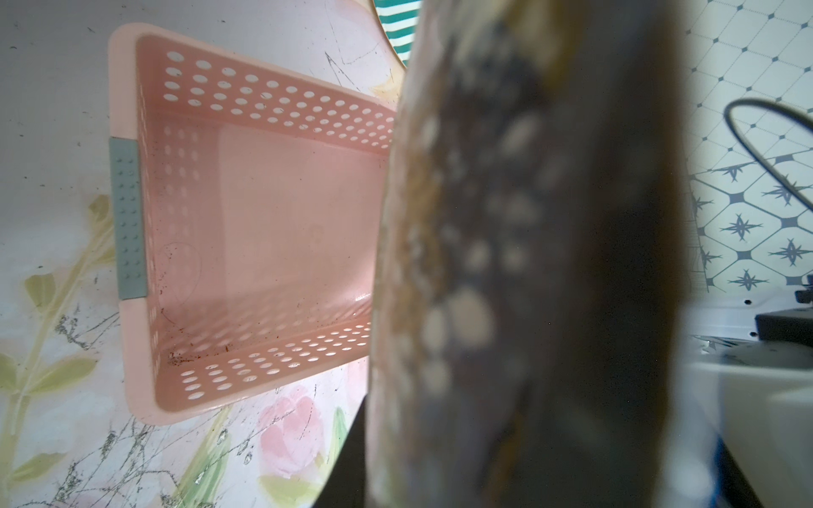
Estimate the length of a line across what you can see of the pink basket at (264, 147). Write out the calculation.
Physical size ≈ 20.9 cm
Edges: (251, 59), (256, 393)
Apparent size = sqrt((256 - 251)^2 + (393 - 59)^2) = 334 px
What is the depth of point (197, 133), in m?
0.240
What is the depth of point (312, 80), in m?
0.225
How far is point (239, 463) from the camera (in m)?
0.239
